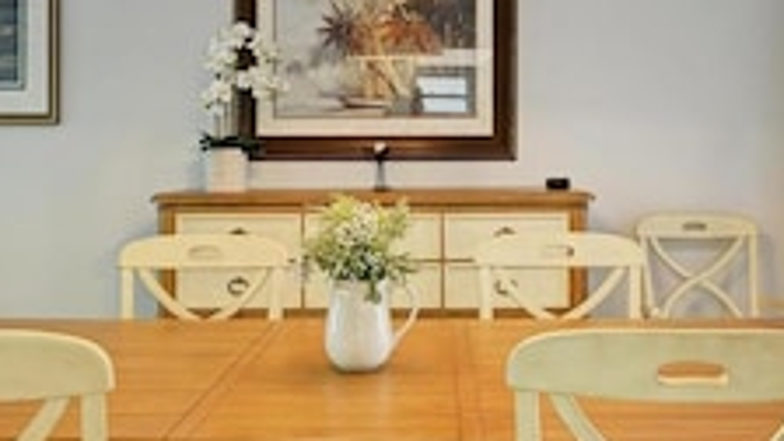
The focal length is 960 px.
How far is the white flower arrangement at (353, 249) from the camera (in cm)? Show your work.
Edges: (302, 248), (414, 248)
Actual span ≈ 22.2 cm
Apparent span = 414 − 302 = 112 px
Distance = focal length × actual span ÷ apparent span = 960 × 22.2 ÷ 112 = 190.3 cm
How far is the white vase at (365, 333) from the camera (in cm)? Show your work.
Edges: (324, 319), (417, 319)
Actual span ≈ 18.4 cm
Apparent span = 417 − 324 = 93 px
Distance = focal length × actual span ÷ apparent span = 960 × 18.4 ÷ 93 = 189.9 cm
